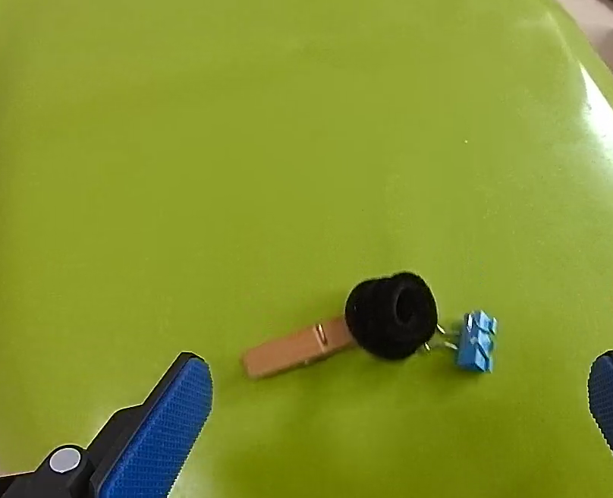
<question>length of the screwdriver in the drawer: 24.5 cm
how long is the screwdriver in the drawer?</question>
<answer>the screwdriver in the drawer is 24.5 cm long.</answer>
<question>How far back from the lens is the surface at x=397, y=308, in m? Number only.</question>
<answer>0.192</answer>
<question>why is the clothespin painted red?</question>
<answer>it isn't, it's plain brown wood</answer>
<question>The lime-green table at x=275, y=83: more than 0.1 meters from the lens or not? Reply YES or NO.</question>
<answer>YES.</answer>
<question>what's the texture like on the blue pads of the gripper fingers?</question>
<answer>finely textured, with tiny bumps</answer>
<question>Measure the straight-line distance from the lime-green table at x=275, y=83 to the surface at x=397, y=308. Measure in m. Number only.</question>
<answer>0.148</answer>
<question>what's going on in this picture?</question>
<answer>a wooden clothespin, a fuzzy black roll and a blue binder clip sit bunched together on a shiny green surface, with the gripper's fingers at the edges.</answer>
